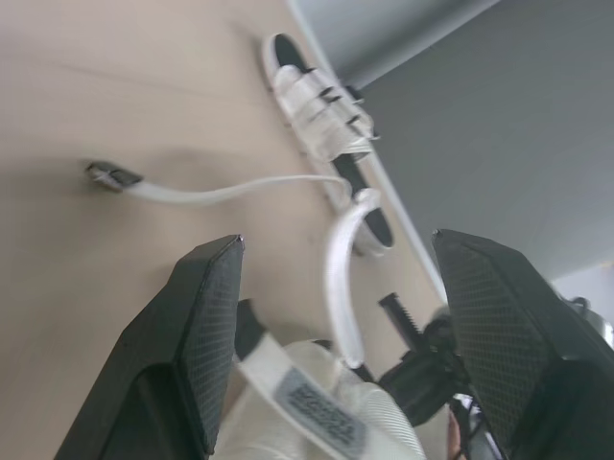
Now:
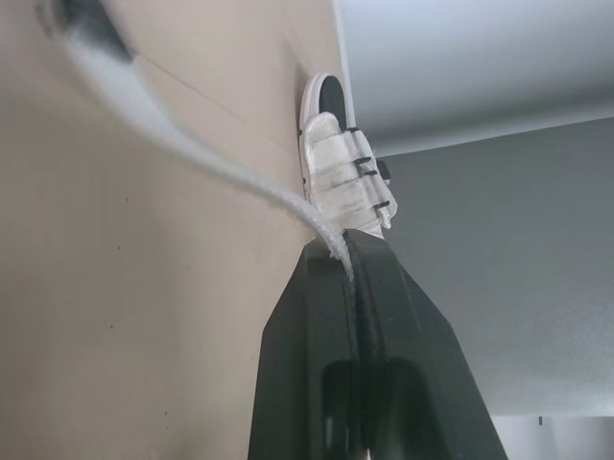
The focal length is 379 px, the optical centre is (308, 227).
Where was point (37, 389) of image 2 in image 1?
[162, 258]
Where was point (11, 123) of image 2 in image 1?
[99, 148]
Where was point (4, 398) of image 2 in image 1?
[151, 260]
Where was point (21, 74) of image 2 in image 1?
[91, 125]
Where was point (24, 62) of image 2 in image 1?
[89, 119]
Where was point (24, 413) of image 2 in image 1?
[162, 267]
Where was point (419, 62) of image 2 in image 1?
out of view
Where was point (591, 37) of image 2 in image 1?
out of view
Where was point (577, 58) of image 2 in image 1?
out of view
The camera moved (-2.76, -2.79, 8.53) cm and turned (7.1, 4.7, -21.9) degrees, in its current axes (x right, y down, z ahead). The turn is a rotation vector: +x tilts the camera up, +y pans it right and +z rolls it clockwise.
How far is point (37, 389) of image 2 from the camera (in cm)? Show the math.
Match in image 1: (162, 258)
Lens distortion: small
Without the rotation = (162, 258) rotated by (-7.1, -4.7, 21.9) degrees = (114, 241)
Shift in y = 241 - 389 = -148 px
Pixels from centre = 241 - 227 = 14 px
Depth = (focal length * move down - pixels from centre * move ahead) / shift = (379 * (-2.79) - 14 * 8.53) / (-148) = (-1057.41 - 119.42) / (-148) = -1176.83 / (-148) = 8.0 cm
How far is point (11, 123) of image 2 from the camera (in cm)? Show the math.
Match in image 1: (99, 148)
Lens distortion: small
Without the rotation = (99, 148) rotated by (-7.1, -4.7, 21.9) degrees = (102, 114)
Shift in x = 102 - 11 = 91 px
Pixels from centre = 102 - 308 = -206 px
Depth = (focal length * move right - pixels from centre * move ahead) / shift = (379 * (-2.76) - (-206) * 8.53) / 91 = (-1046.04 - (-1757.18)) / 91 = 711.14 / 91 = 7.8 cm
